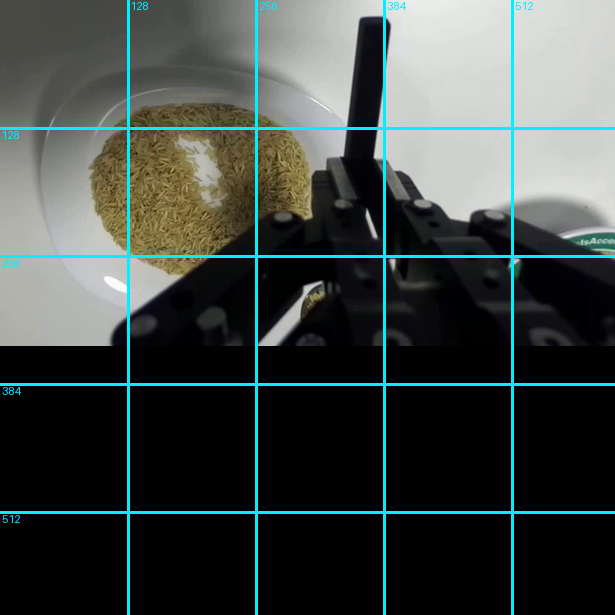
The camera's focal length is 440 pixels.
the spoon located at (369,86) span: 53 millimeters
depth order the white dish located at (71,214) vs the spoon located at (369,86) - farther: the white dish
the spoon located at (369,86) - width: 11 millimeters
